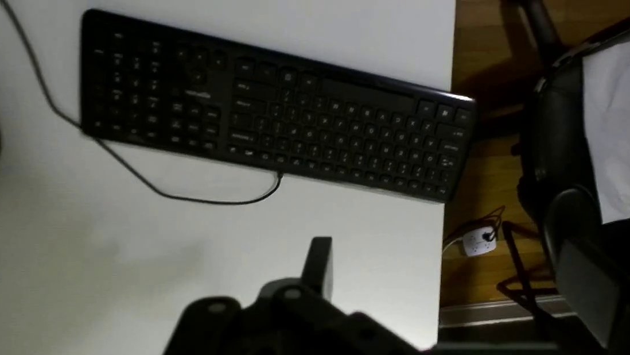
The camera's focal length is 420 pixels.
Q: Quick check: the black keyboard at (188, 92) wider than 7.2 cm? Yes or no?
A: yes
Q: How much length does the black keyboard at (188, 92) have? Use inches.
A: Estimated 17.7 in.
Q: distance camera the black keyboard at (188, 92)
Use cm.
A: Estimated at 47.5 cm.
